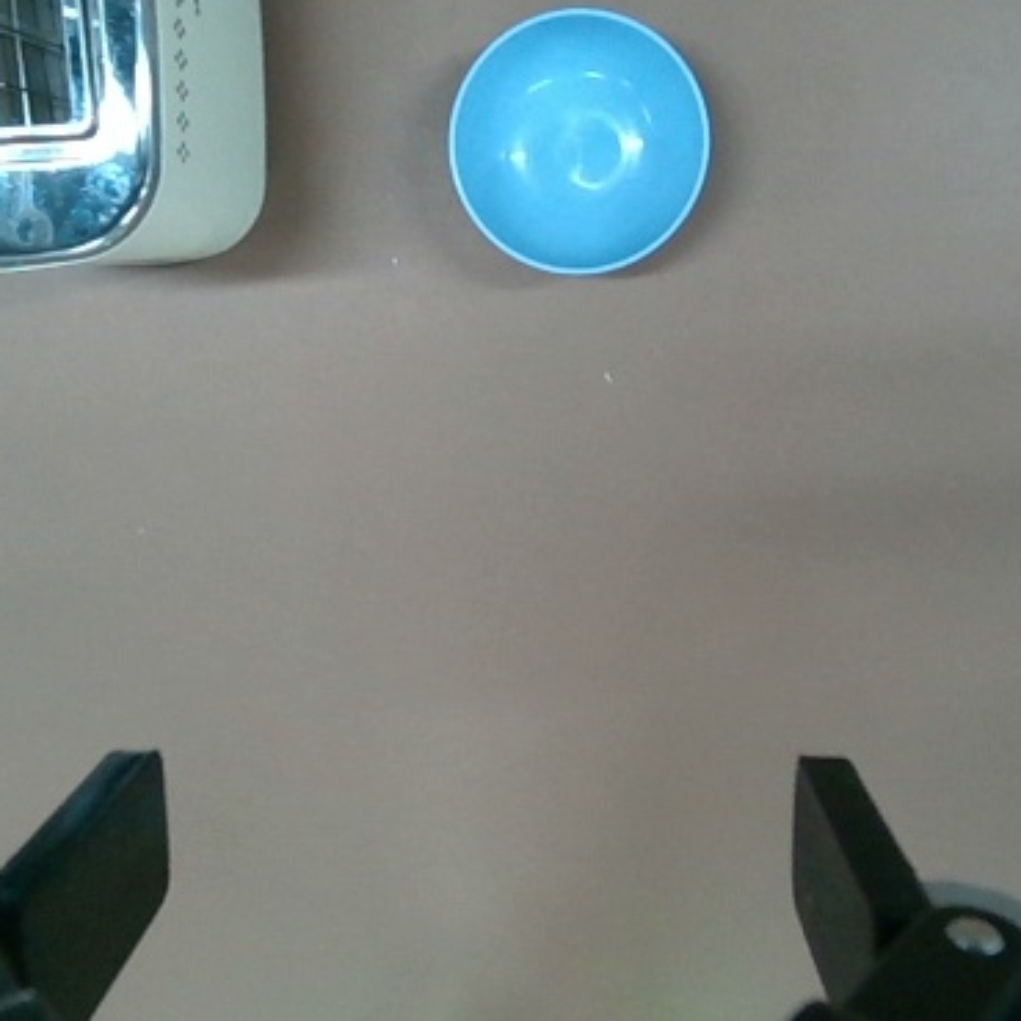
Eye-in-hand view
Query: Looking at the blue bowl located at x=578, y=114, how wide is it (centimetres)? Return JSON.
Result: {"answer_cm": 13.6}
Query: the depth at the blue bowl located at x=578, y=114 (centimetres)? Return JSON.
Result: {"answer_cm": 58.6}
